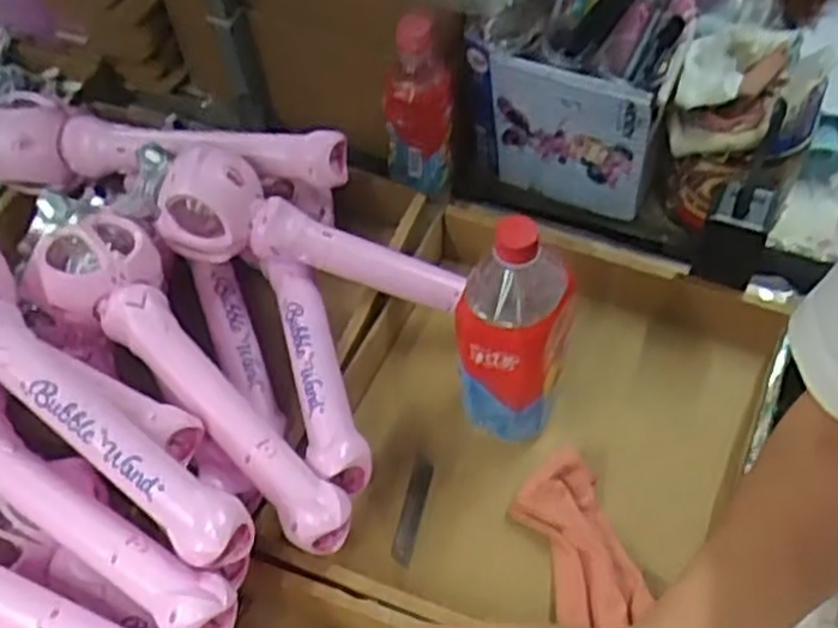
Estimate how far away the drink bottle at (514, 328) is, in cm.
64.9
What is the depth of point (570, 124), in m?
0.788
